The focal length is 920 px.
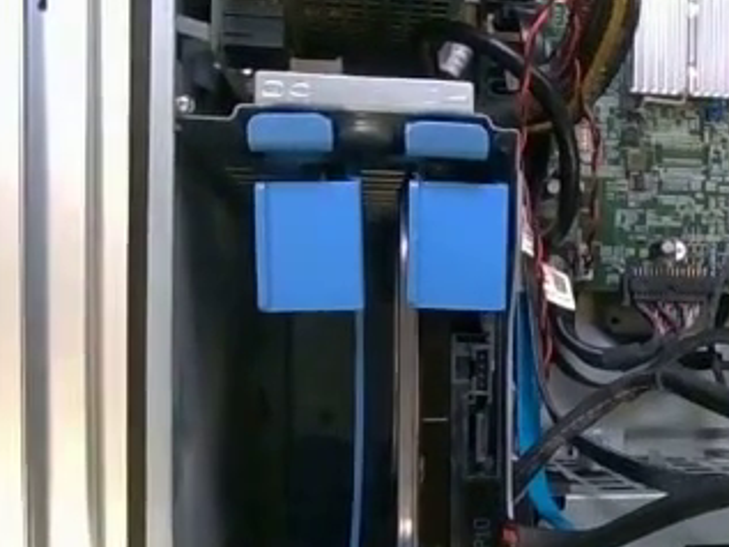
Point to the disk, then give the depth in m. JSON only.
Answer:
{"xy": [461, 470], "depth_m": 0.189}

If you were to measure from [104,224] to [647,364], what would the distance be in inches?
7.88

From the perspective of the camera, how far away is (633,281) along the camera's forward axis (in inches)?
12.56

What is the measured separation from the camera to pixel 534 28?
293 mm

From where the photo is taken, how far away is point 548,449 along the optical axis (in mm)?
210

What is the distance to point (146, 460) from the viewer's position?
174 millimetres

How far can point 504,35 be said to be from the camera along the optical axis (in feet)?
1.059

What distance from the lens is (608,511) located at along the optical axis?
0.761 feet

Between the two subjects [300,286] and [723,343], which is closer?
[300,286]

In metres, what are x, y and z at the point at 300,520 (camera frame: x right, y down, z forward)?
(-0.022, 0.086, 0.315)

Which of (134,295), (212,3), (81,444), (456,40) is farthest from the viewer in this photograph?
(81,444)

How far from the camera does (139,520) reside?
17.4 centimetres

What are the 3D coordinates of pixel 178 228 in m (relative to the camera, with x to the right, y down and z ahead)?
(-0.035, -0.008, 0.183)

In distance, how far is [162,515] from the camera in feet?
0.571

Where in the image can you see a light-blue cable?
(539,488)

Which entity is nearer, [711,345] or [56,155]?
[711,345]

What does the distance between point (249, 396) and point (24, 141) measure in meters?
0.127

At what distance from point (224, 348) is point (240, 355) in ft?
0.085

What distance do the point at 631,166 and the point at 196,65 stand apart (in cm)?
17.8
